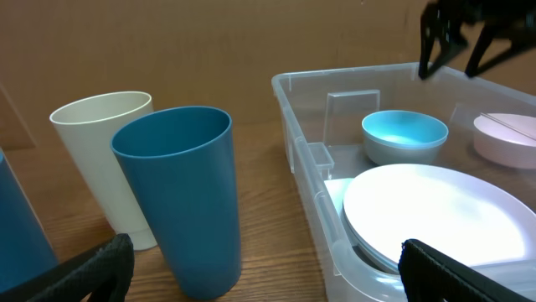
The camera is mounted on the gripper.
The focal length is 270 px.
- How far is the container seen at column 327, row 97 from where the picture was taken? A rough figure will do. Tell me briefly.
- Approximately 46cm.
- How far ahead, along the approach direction, is the dark cup seen at column 185, row 169 from the gripper fingers? A rough figure will do. Tell me briefly.
- Roughly 8cm.
- Do I correct left or right to get aligned with the blue bowl seen at column 397, row 128? Tell me briefly.
- Going by the photo, right.
